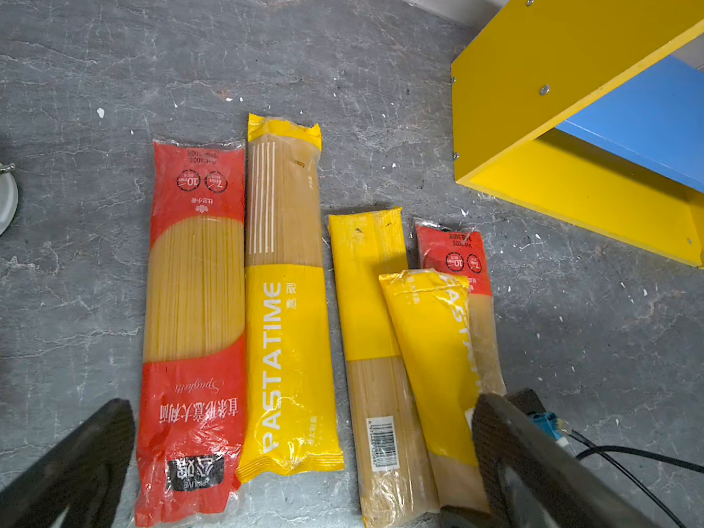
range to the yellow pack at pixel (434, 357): 32.4 centimeters
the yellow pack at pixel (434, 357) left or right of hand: Right
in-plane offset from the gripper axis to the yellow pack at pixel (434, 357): Right 12.2 centimeters, then down 16.3 centimeters
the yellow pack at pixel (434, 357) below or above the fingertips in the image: Above
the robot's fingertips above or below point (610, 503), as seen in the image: Above
